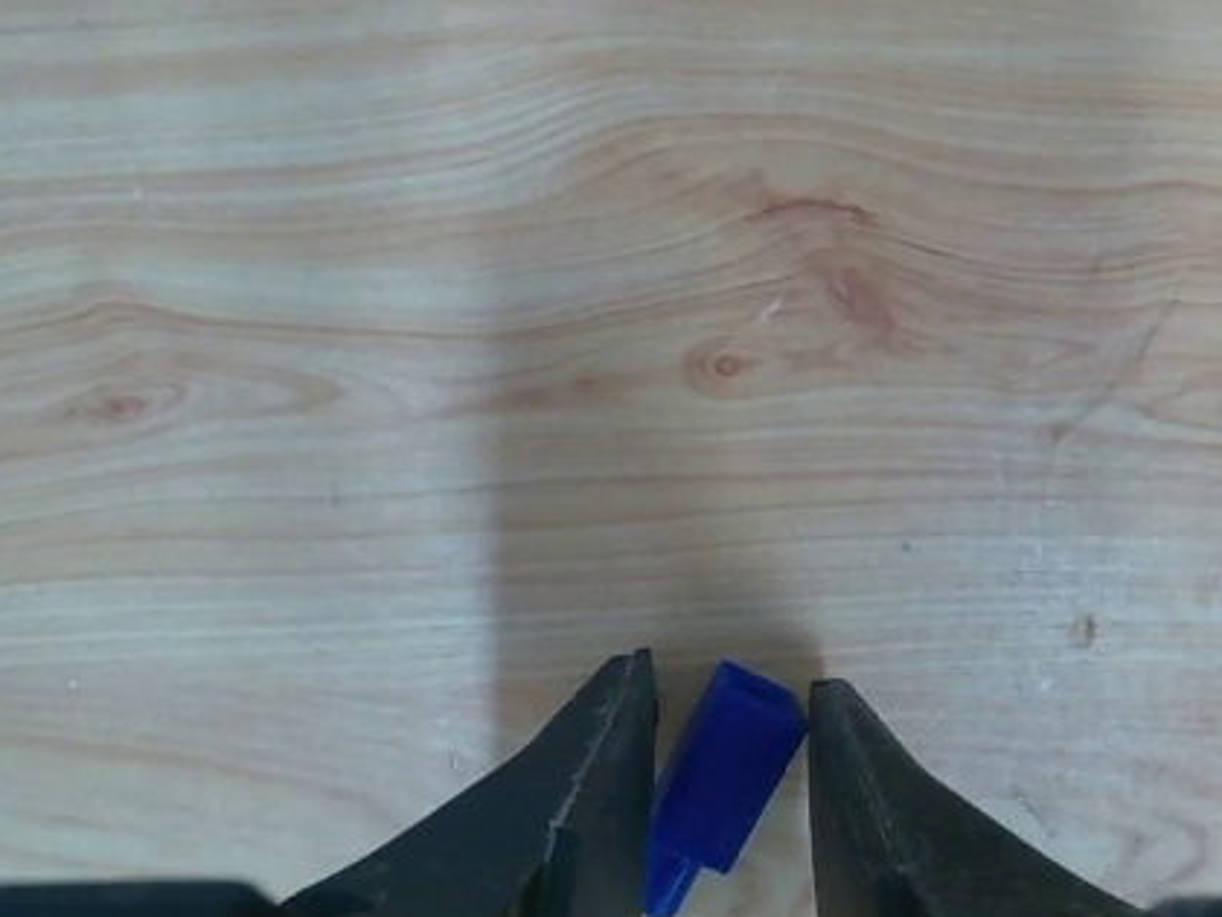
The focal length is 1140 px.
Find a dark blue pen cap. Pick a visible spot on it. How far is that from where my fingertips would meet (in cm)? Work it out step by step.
Where the fingertips would meet: pixel (728, 688), depth: about 14.9 cm
Dark blue pen cap: pixel (746, 732), depth: about 14.4 cm
Forward = object depth - fingertip depth = 14.4 - 14.9 = -0.5 cm
Right of the fingertips: about 0.2 cm
Down from the fingertips: about 0.5 cm
Total distance = sqrt(forward^2 + right^2 + down^2) = sqrt((-0.5)^2 + 0.2^2 + 0.5^2) = 0.7 cm
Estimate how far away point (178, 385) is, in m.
0.14
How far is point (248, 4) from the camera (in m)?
0.13
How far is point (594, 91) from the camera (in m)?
0.14
